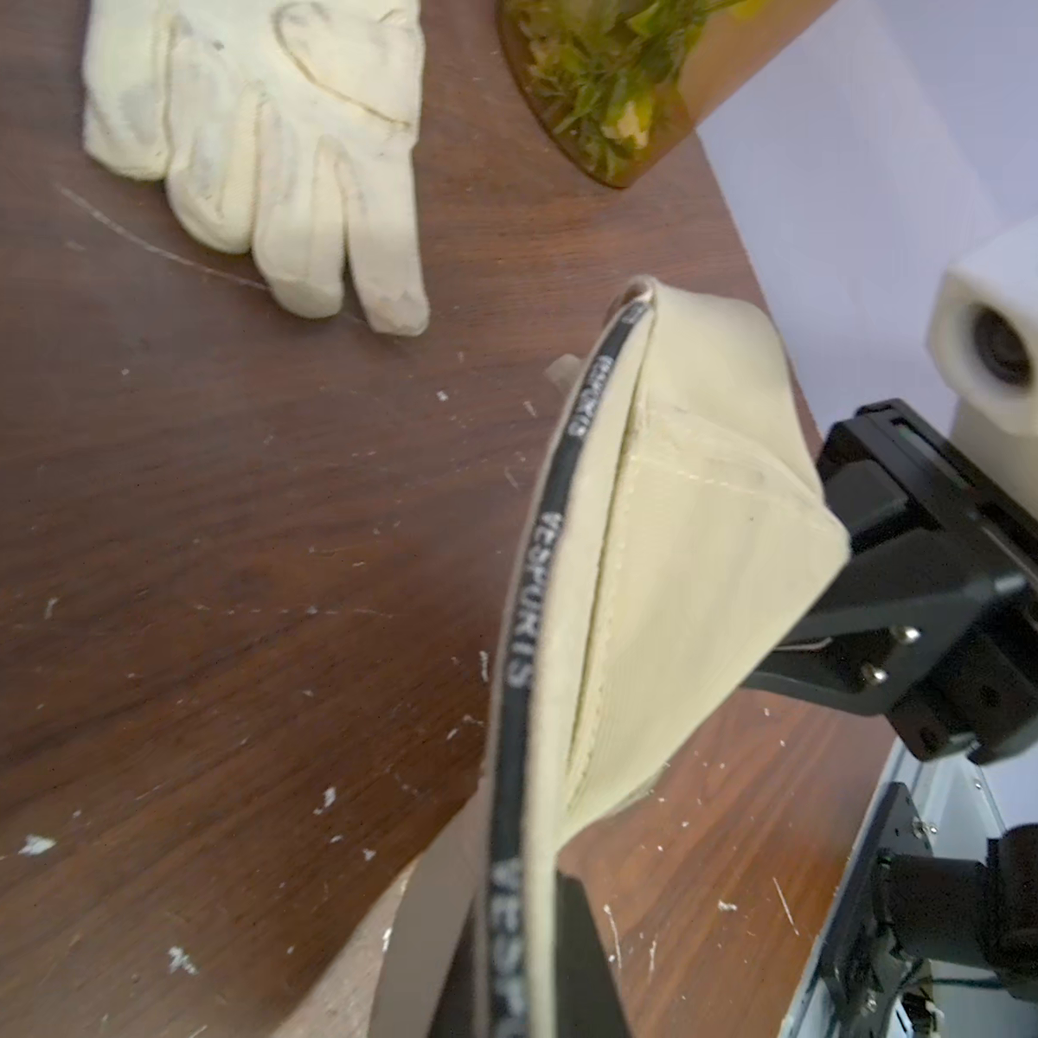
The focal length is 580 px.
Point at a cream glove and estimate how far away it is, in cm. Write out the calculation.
Pixel: (259, 102)
Edge pixels: (108, 167), (411, 167)
Apparent size = 411 − 108 = 303 px
True size ≈ 13.4 cm
Depth = focal length × true size ÷ apparent size = 580 × 13.4 ÷ 303 = 25.7 cm
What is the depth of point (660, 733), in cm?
11.5
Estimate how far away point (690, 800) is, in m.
0.33
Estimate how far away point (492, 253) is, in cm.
33.1
